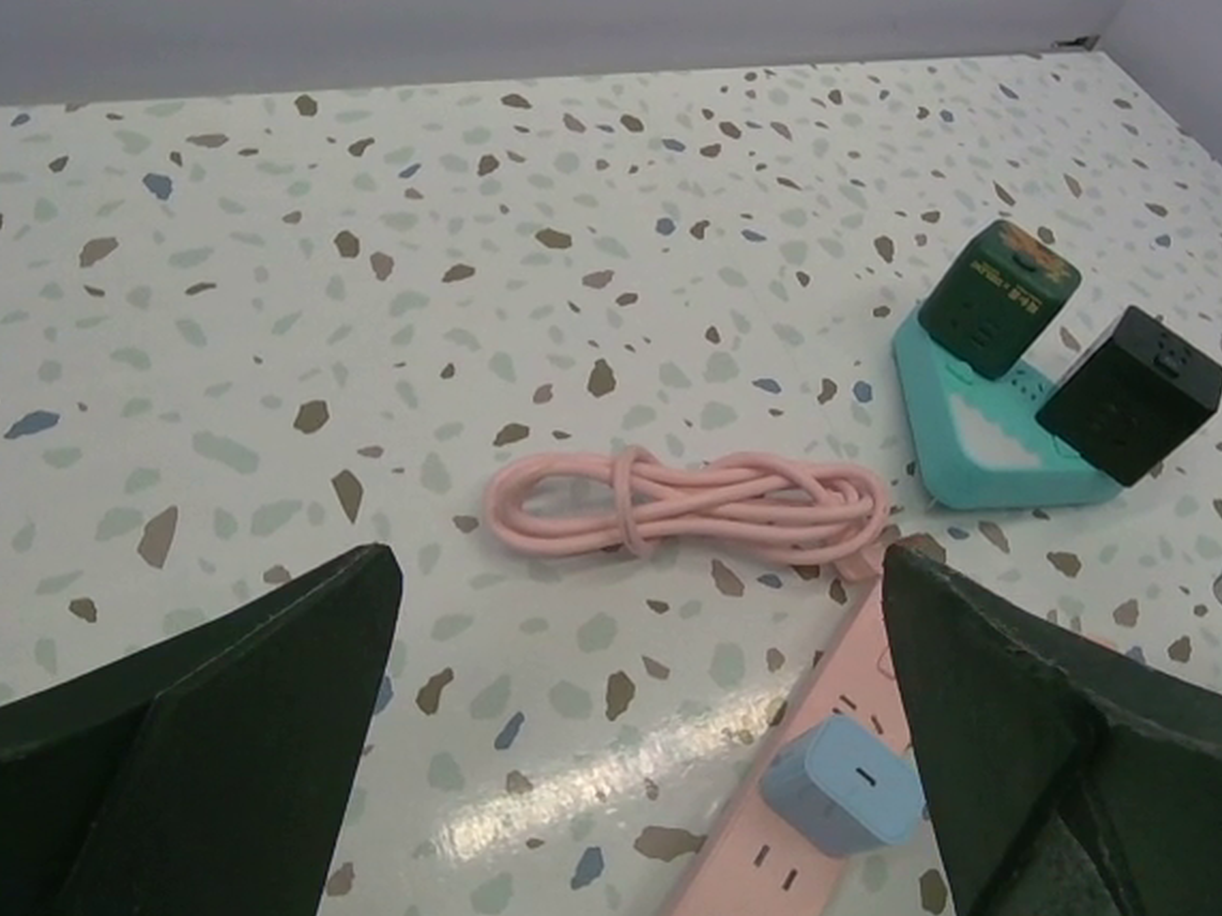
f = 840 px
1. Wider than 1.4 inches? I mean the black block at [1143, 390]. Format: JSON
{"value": true}
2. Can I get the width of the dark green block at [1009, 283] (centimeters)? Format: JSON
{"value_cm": 5.4}
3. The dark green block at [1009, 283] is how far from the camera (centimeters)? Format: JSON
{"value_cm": 41.4}
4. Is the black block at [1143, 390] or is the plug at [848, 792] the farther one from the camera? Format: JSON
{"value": "black block"}
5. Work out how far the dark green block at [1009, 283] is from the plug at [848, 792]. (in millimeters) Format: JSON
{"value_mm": 261}
